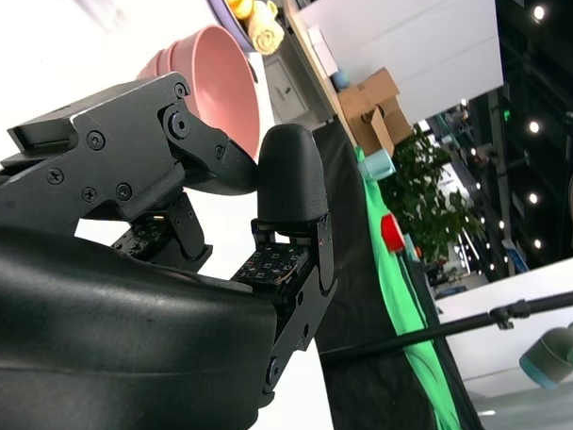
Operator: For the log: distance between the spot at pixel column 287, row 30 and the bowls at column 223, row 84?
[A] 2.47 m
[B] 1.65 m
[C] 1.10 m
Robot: [B] 1.65 m
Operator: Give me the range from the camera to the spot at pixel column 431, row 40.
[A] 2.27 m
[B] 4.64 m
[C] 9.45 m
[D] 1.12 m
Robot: [A] 2.27 m
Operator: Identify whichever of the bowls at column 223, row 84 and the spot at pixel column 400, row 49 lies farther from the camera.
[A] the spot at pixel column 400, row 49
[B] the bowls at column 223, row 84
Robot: [A] the spot at pixel column 400, row 49
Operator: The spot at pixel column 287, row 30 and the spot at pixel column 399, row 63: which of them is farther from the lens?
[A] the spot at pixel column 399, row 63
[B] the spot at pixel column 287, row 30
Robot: [A] the spot at pixel column 399, row 63
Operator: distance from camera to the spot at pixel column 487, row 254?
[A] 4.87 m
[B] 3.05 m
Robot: [A] 4.87 m
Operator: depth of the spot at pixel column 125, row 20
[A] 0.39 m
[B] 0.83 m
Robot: [A] 0.39 m
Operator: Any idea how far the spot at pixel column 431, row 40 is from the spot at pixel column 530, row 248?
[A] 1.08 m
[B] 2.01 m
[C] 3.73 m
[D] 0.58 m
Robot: [C] 3.73 m
